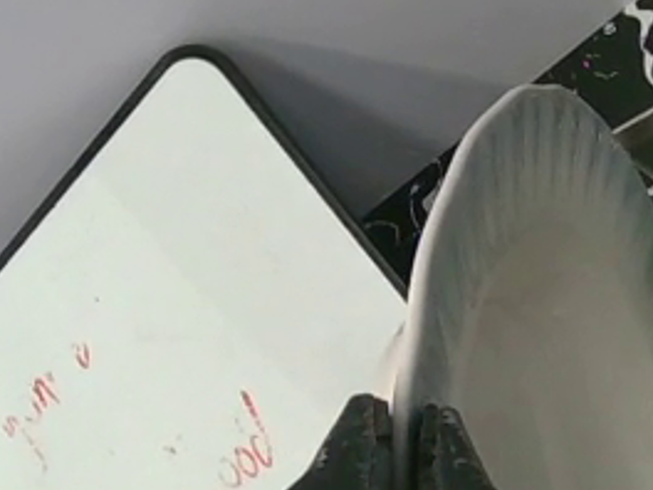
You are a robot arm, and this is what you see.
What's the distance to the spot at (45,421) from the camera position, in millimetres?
510 millimetres
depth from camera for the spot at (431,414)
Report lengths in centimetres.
13.3 centimetres
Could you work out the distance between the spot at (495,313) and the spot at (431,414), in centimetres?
7.3 centimetres
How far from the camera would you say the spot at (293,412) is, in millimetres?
438 millimetres
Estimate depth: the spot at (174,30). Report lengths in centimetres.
42.7 centimetres
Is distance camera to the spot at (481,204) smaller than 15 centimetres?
nope
